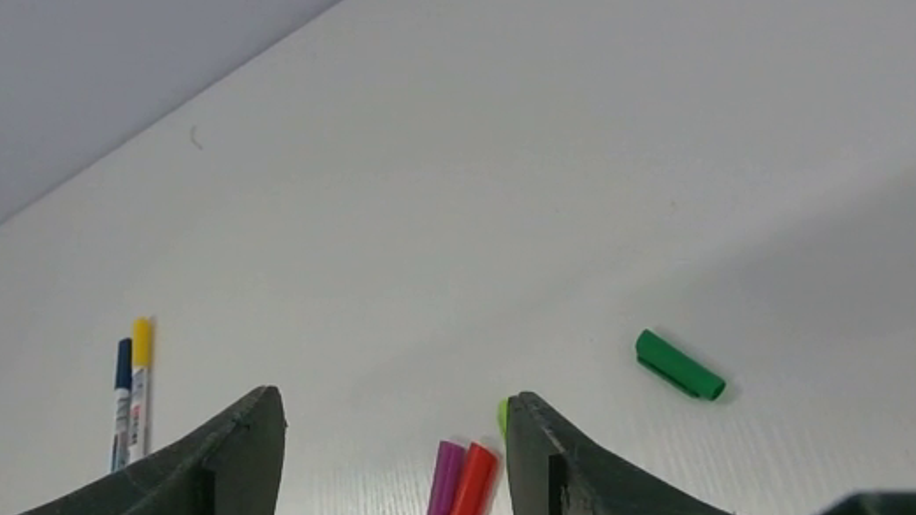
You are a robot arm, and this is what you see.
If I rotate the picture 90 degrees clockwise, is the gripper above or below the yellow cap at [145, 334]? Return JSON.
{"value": "below"}
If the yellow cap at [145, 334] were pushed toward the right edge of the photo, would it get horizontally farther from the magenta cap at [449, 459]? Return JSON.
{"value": "no"}
